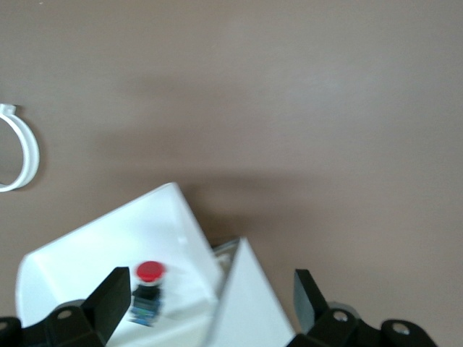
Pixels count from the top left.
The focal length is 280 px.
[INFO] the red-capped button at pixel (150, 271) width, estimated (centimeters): 4
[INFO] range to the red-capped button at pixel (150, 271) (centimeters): 37
